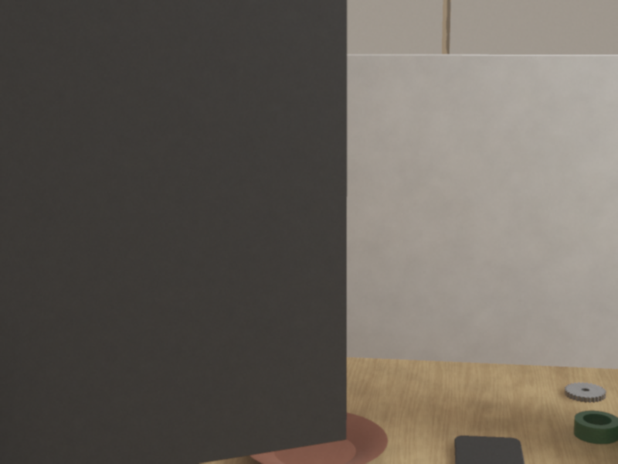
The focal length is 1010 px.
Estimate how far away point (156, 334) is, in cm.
73.3
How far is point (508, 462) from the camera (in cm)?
107.6
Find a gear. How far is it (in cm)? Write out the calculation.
Pixel: (585, 392)
Edges: (564, 389), (605, 395)
Size in pixels = √((605 - 564)² + (395 - 389)²) = 41 px
Real size ≈ 4.9 cm
Distance from the camera = focal length × real size / size in pixels = 1010 × 4.9 / 41 = 120.7 cm
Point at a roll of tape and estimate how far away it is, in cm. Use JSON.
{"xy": [595, 427], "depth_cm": 113.4}
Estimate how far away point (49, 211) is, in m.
0.69
